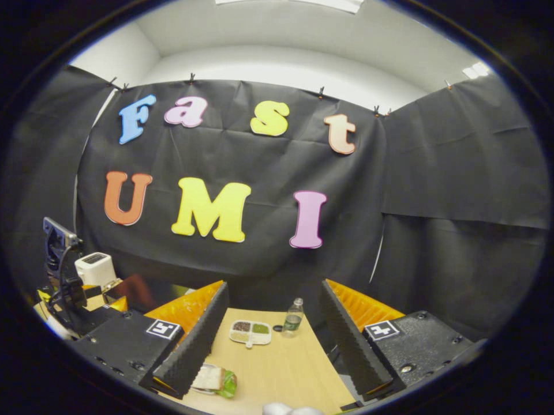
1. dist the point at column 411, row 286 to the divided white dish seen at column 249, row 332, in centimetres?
71.9 centimetres.
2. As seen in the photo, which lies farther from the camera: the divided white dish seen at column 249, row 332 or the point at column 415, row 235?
The point at column 415, row 235.
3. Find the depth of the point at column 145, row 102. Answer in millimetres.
692 millimetres.
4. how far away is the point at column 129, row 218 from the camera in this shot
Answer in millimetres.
693 millimetres.
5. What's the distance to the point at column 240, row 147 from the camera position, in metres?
0.826 metres.
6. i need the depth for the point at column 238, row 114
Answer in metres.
0.831 metres.
